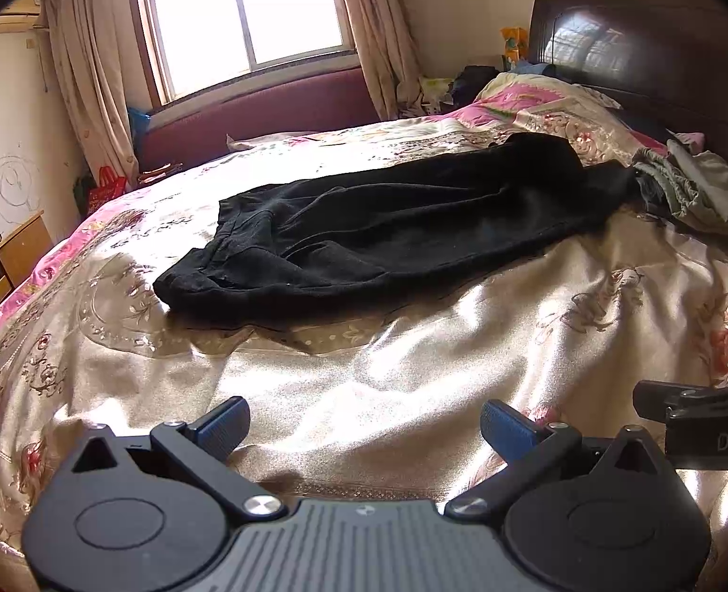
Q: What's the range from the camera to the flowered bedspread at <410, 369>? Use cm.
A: Its depth is about 24.1 centimeters.
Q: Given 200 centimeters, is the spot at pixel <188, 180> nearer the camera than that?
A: yep
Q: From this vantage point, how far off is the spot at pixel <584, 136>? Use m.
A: Maybe 0.638 meters.
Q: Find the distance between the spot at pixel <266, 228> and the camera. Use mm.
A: Around 430 millimeters.
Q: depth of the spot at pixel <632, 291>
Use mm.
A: It's 256 millimeters away.
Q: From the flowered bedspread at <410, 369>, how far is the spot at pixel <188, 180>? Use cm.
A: I'd say 112.4 centimeters.
